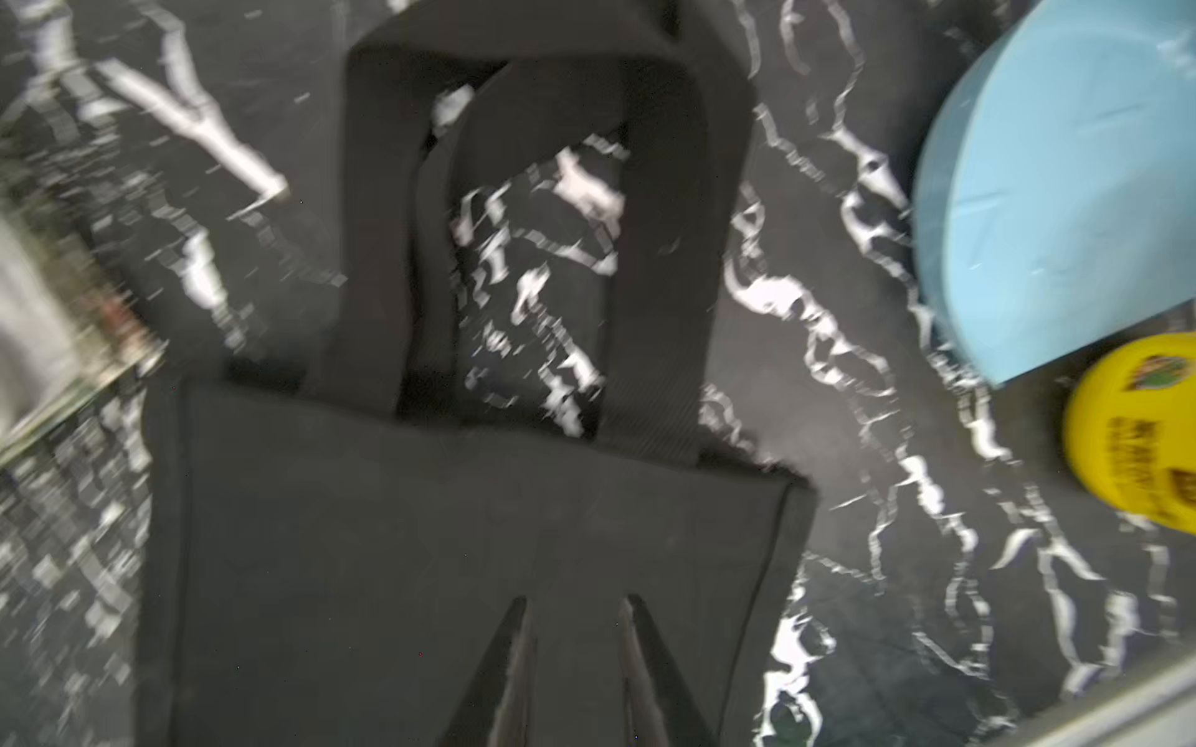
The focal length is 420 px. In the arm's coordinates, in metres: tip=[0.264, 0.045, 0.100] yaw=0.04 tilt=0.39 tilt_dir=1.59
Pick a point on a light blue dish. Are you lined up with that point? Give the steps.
Light blue dish: at (1062, 195)
Going straight down, the gripper lands at: (581, 487)
Offset right in the picture ≈ 0.201 m
Offset up in the picture ≈ 0.117 m
Picture right, in the arm's axes = (cos(yaw), sin(yaw)) = (cos(0.04), sin(0.04)) = (0.999, 0.040)
Picture up, in the arm's axes = (-sin(yaw), cos(yaw)) = (-0.040, 0.999)
Move = offset right * picture right + offset up * picture up = 0.201 * (0.999, 0.040) + 0.117 * (-0.040, 0.999) = (0.196, 0.125) m
Goal = tip + move = (0.264, 0.045) + (0.196, 0.125) = (0.460, 0.170) m
Length of the move = sqrt(0.196^2 + 0.125^2) = 0.232 m
Lined up (within 0.02 m)? 0.232 >= 0.02, so no
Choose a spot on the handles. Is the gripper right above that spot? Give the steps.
Handles: at (661, 259)
Going straight down, the gripper lands at: (581, 487)
Offset right in the picture ≈ 0.033 m
Offset up in the picture ≈ 0.091 m
Picture right, in the arm's axes = (cos(yaw), sin(yaw)) = (cos(0.04), sin(0.04)) = (0.999, 0.040)
Picture up, in the arm's axes = (-sin(yaw), cos(yaw)) = (-0.040, 0.999)
Move = offset right * picture right + offset up * picture up = 0.033 * (0.999, 0.040) + 0.091 * (-0.040, 0.999) = (0.029, 0.092) m
Goal = tip + move = (0.264, 0.045) + (0.029, 0.092) = (0.293, 0.137) m
Length of the move = sqrt(0.029^2 + 0.092^2) = 0.096 m
Lined up (within 0.02 m)? 0.096 >= 0.02, so no
